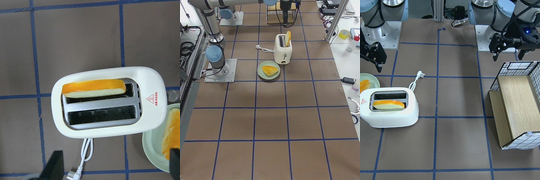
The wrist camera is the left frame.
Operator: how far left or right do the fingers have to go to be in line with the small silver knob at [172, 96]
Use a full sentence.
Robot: Lining my fingers up with the small silver knob at [172, 96] takes a sideways move of 18.6 centimetres to the right.
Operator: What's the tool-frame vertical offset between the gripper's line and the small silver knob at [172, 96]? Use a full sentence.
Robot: In the wrist view, the vertical jog that puts the tool tip in line with the small silver knob at [172, 96] is 0.9 centimetres up.
